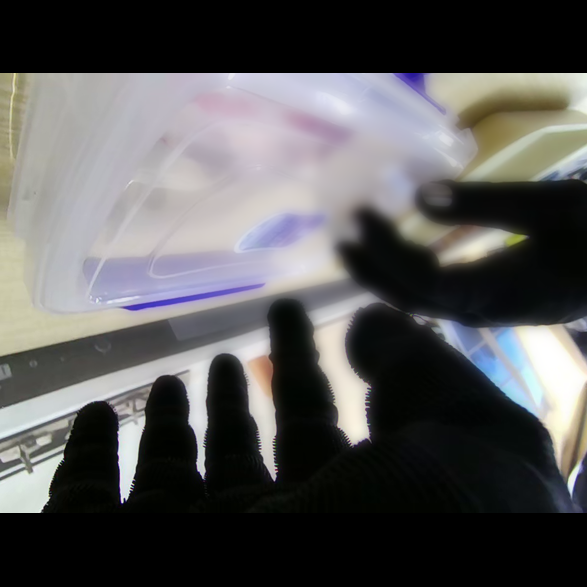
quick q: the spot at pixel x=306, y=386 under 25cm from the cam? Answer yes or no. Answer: yes
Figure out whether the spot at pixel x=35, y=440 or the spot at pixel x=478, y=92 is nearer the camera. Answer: the spot at pixel x=478, y=92
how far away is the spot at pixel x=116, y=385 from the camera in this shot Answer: roughly 42.4cm
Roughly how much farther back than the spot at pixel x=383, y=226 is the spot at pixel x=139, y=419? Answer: roughly 24.1cm
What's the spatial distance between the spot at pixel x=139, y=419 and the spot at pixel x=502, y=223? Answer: roughly 44.3cm
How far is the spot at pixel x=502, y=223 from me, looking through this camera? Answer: roughly 17.9cm
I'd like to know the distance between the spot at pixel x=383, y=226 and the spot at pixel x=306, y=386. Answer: roughly 10.2cm
